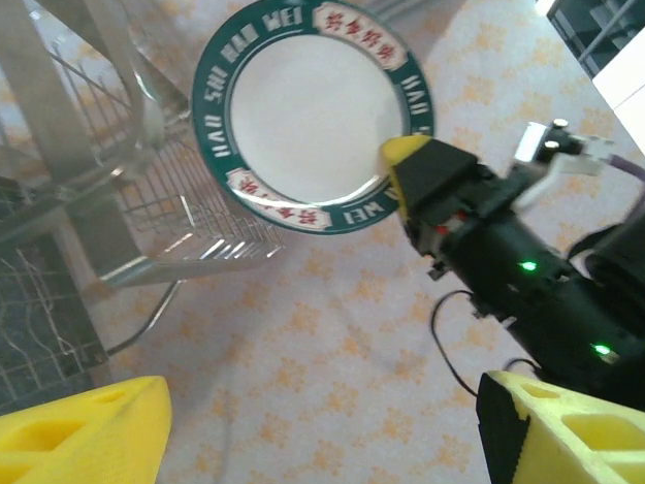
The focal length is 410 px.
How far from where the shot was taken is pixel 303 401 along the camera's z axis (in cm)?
66.0

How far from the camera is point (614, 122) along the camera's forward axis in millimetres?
633

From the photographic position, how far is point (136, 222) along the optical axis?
0.769ft

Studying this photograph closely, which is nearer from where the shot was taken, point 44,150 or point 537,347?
point 44,150

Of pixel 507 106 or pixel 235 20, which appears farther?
pixel 507 106

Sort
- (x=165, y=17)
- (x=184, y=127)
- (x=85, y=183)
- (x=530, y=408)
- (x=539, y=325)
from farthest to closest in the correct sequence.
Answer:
1. (x=184, y=127)
2. (x=165, y=17)
3. (x=539, y=325)
4. (x=85, y=183)
5. (x=530, y=408)

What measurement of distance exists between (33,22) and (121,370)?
0.62 m

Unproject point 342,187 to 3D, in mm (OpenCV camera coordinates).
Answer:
(15, -41, 308)

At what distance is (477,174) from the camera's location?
0.903ft

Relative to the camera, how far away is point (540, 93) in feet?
2.16

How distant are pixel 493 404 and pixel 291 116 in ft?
0.86

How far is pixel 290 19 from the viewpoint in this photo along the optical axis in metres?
0.29

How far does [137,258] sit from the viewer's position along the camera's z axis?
0.23 meters

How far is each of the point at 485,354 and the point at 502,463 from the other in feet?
1.98

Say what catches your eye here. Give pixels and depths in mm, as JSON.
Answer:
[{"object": "rack", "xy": [99, 192], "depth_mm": 207}]

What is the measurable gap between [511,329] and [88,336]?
60.2cm

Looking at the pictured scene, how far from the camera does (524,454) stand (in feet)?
0.24

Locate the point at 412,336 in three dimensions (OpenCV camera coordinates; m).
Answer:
(0.144, 0.152, 0.649)
